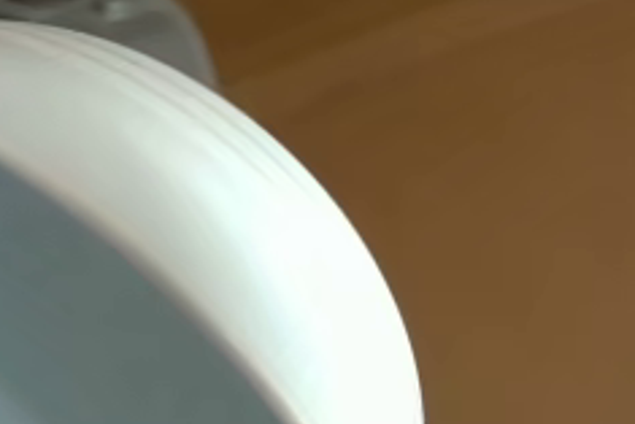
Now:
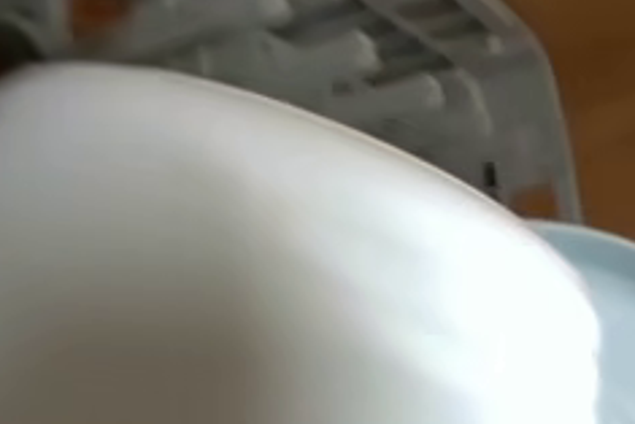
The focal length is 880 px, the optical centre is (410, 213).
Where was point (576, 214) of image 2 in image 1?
hidden
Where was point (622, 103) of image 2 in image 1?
[306, 63]
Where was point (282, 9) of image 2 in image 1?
out of view
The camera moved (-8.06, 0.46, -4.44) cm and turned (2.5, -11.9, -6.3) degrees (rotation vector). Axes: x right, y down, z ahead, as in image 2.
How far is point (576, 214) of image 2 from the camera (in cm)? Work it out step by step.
Same point in image 1: hidden, so can't triangulate
Depth ≈ 46.1 cm
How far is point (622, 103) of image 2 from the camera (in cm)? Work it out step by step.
Same point in image 1: (306, 63)
Lens distortion: small
Corrected for the turn = (306, 63) rotated by (-2.5, 11.9, 6.3) degrees = (504, 102)
Shift in x = 504 − 622 = -118 px
Pixels from centre = 504 − 410 = 94 px
Depth = (focal length × move right − pixels from centre × move ahead) / shift = (880 × (-8.06) − 94 × (-4.44)) / (-118) = (-7092.8 − (-417.36)) / (-118) = -6675.44 / (-118) = 56.6 cm
